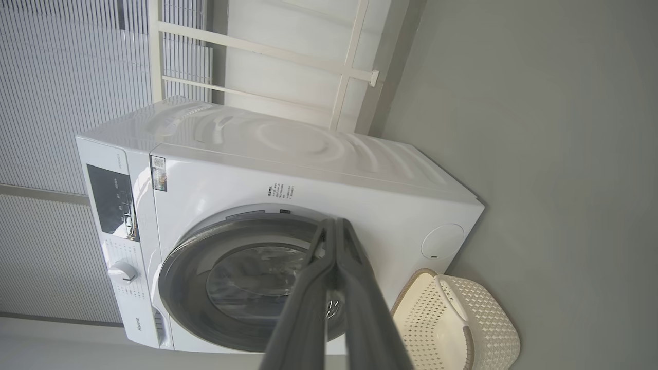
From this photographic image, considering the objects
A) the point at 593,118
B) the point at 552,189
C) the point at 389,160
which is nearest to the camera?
the point at 593,118

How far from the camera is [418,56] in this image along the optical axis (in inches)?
40.21

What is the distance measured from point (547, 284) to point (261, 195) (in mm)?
548

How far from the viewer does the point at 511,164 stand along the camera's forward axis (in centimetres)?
54.1

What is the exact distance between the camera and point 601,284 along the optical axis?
356mm

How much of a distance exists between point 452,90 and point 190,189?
0.79 metres

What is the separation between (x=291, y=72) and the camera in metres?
1.28

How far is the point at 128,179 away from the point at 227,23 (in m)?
1.06

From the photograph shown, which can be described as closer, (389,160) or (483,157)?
(483,157)

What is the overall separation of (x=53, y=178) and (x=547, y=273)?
2.18 meters

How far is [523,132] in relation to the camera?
521mm

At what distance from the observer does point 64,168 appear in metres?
1.35

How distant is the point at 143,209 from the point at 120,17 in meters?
1.16

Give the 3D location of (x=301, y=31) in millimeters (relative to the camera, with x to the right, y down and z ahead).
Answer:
(-127, -845, 1212)

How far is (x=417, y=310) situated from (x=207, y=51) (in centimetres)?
136.3

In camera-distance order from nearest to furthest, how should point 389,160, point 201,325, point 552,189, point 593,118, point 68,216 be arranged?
point 593,118, point 552,189, point 201,325, point 389,160, point 68,216

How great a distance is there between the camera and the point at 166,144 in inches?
18.04

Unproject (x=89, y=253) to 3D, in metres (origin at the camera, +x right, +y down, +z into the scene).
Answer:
(-1.544, 0.315, 1.591)

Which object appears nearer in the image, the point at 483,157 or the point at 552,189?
the point at 552,189

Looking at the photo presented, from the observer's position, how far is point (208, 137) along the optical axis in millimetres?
534

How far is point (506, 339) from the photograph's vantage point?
44.0 centimetres

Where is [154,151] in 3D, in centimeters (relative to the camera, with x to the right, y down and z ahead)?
(-29.5, -9.2, 42.7)

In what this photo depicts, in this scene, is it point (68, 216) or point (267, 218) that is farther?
point (68, 216)
